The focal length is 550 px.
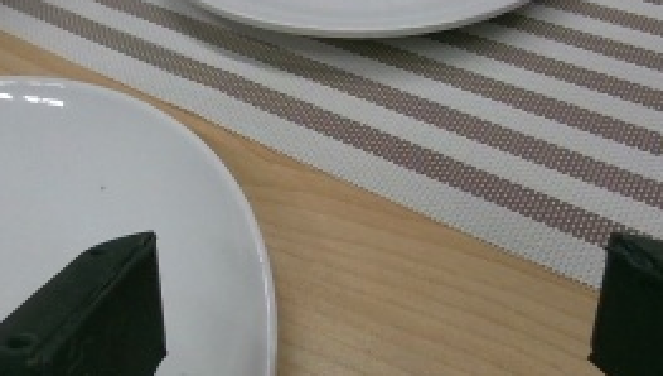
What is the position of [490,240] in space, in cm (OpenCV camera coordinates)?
(4.7, 1.6, 16.2)

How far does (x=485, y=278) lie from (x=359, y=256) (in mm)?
36

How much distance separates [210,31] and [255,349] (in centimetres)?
16.1

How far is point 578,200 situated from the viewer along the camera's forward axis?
17.0 cm

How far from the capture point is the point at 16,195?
0.170 meters

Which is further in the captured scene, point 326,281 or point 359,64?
point 359,64

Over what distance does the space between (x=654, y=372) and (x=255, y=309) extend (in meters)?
0.081

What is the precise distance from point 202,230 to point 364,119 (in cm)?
7.8

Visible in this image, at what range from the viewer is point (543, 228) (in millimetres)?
164

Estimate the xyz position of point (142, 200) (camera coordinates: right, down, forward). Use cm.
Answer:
(-5.5, 0.4, 16.0)

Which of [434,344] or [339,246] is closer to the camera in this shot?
[434,344]

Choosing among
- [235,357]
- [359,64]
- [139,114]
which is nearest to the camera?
[235,357]

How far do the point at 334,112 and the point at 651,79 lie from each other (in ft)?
0.390

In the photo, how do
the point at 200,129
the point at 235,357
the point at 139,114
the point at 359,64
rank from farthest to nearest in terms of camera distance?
the point at 359,64 > the point at 200,129 > the point at 139,114 > the point at 235,357

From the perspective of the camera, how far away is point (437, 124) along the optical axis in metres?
0.195

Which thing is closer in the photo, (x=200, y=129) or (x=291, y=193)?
(x=291, y=193)

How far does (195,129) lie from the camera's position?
0.199m

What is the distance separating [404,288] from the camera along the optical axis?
0.152 metres

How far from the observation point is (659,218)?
164 mm

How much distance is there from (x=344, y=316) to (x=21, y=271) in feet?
0.307

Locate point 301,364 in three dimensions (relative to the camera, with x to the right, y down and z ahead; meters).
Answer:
(-0.008, 0.046, 0.139)

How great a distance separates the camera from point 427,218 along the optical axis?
0.551 ft

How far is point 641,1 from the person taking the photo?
0.784 ft
